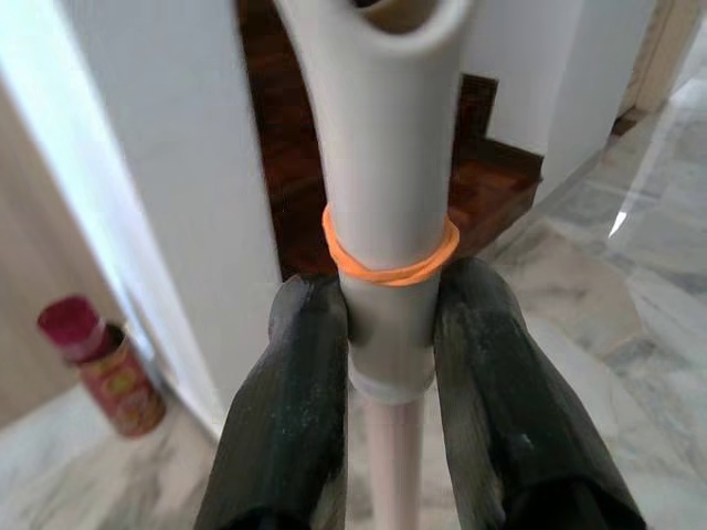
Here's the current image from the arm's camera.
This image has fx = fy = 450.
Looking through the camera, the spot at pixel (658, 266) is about 48 inches away.
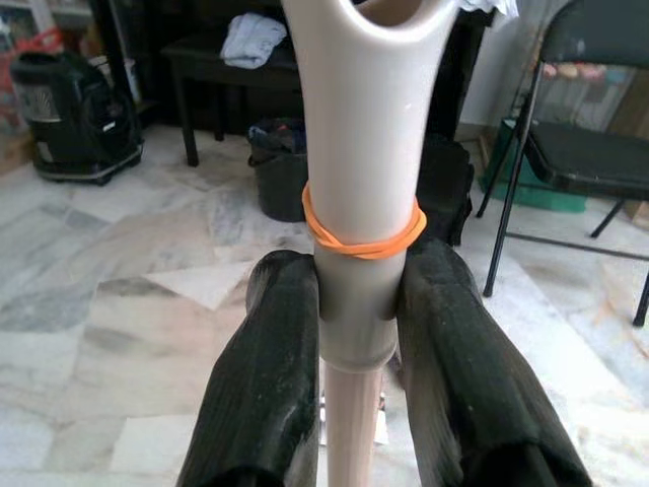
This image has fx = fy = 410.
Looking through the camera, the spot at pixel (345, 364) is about 4 inches away.
